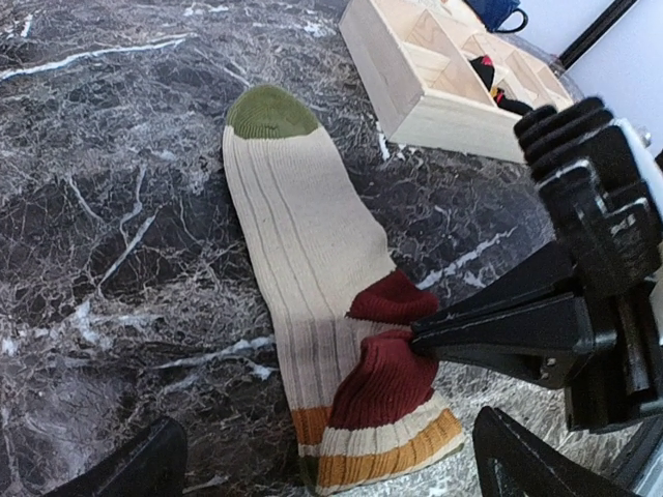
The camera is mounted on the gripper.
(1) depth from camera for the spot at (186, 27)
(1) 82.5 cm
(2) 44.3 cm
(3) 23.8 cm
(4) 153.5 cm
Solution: (3) 23.8 cm
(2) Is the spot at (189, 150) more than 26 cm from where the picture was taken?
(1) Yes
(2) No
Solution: (2) No
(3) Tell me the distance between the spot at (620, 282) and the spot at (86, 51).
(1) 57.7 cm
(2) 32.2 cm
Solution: (2) 32.2 cm
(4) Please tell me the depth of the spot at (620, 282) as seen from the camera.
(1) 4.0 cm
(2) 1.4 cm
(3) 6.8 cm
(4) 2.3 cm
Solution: (3) 6.8 cm
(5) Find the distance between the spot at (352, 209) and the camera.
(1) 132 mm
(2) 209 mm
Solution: (2) 209 mm
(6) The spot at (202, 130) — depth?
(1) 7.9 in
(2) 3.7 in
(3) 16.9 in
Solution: (1) 7.9 in
